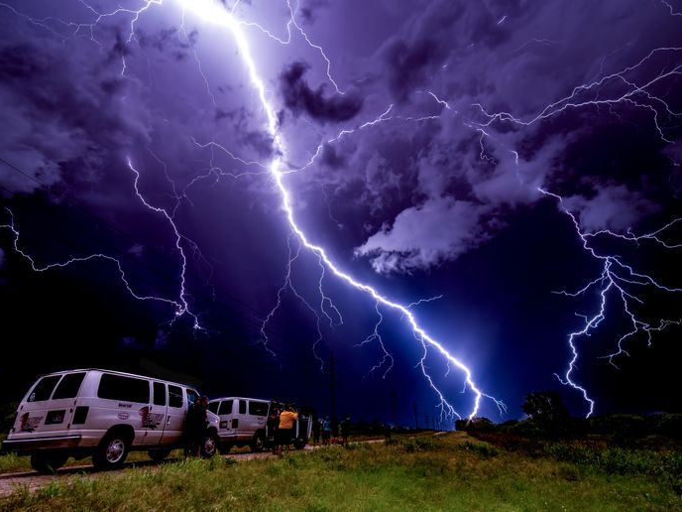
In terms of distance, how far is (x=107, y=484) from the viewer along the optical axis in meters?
5.15

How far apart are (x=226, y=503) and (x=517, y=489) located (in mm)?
7787

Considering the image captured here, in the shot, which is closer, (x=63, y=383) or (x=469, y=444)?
(x=63, y=383)

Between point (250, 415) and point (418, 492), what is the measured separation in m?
8.53

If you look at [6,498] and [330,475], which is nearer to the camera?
[6,498]

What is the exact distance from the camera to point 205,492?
5636 mm

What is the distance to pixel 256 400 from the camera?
14905 millimetres

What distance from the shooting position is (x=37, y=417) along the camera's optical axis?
777 centimetres

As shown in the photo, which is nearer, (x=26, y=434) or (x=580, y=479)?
(x=26, y=434)

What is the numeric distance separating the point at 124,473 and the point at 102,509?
3.39 meters

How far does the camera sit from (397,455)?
14.0 meters

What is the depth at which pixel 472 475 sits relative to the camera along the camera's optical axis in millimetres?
10268

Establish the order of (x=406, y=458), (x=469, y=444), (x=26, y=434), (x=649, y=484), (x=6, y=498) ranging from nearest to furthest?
(x=6, y=498)
(x=26, y=434)
(x=649, y=484)
(x=406, y=458)
(x=469, y=444)

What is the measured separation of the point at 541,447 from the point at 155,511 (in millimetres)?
21282

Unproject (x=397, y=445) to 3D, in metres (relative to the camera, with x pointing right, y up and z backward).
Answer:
(3.34, -10.86, -19.14)

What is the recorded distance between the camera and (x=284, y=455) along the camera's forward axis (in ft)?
38.6

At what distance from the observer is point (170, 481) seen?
600 centimetres

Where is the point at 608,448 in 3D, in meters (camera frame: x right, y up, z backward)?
(14.03, -10.12, -17.05)

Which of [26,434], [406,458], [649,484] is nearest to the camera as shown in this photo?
[26,434]

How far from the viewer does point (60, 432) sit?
7.49 metres

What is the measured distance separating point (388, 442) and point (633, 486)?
45.1 feet

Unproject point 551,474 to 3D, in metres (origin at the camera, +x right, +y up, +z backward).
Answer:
(6.82, -7.06, -10.57)

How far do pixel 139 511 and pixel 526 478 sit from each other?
10572mm
